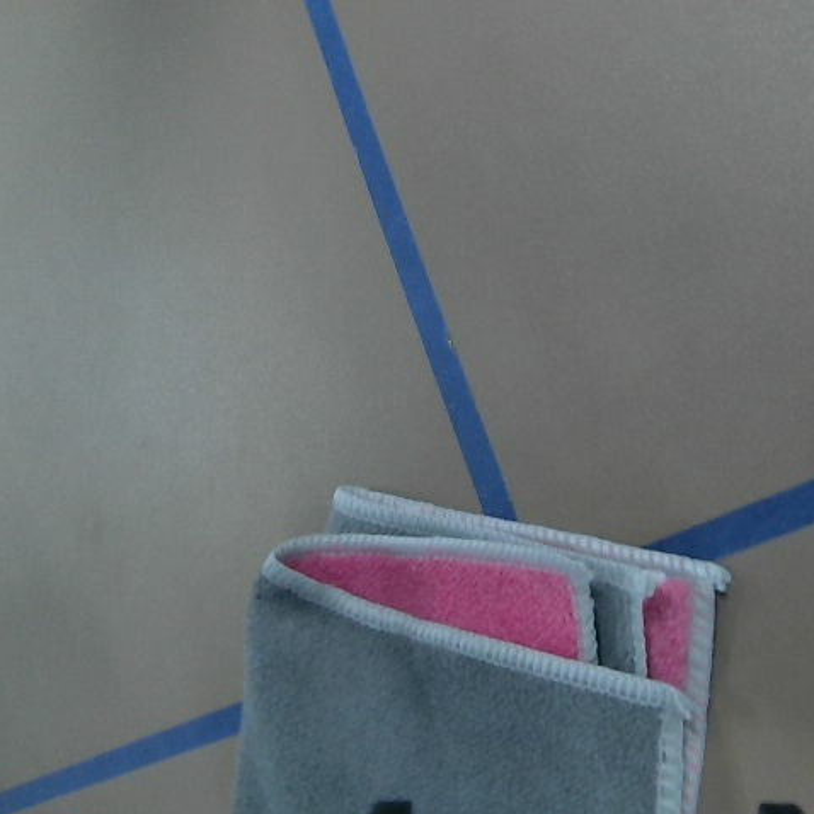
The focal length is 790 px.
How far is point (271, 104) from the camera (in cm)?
29.3
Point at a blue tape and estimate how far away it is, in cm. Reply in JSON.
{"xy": [484, 467], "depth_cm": 23.6}
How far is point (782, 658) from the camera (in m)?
0.192
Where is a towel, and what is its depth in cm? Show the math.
Location: (435, 680)
Edge pixels: (247, 649), (708, 683)
Apparent size = √((708 - 247)² + (683 - 649)²) = 462 px
True size ≈ 13.4 cm
Depth = focal length × true size / apparent size = 790 × 13.4 / 462 = 22.9 cm
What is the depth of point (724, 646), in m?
0.199
